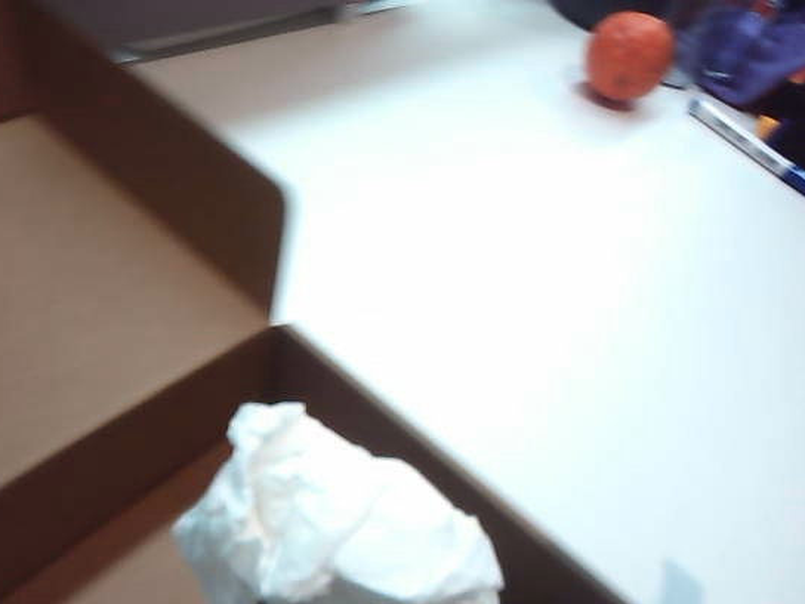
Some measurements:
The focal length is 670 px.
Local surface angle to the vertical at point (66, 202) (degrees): 89°
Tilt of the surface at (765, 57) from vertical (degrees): 22°
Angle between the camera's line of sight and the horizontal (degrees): 42°
